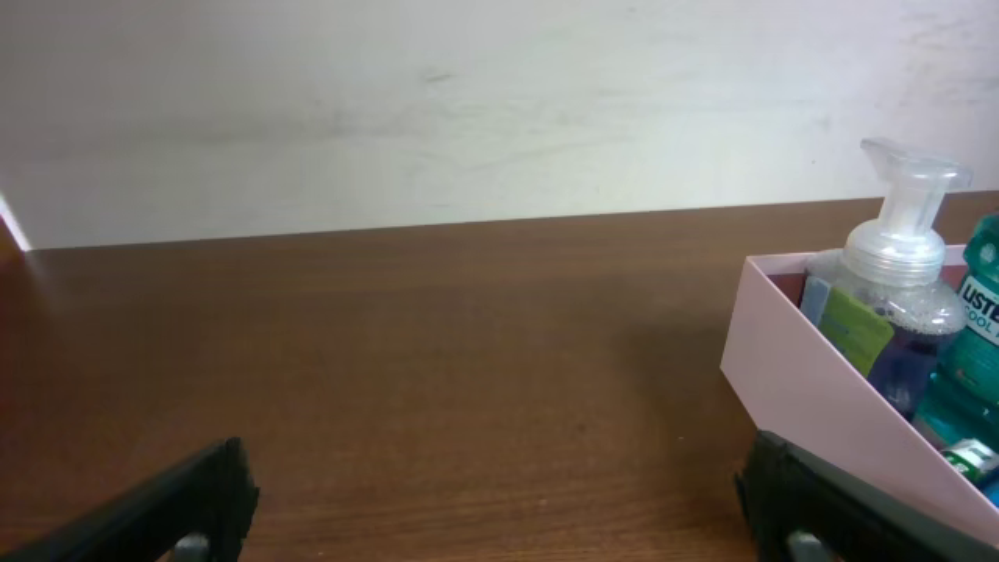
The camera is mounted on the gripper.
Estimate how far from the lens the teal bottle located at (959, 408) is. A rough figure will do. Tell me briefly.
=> About 29 cm.
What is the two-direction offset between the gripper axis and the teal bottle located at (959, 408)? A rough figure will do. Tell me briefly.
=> You'd move 27 cm right and 12 cm down.
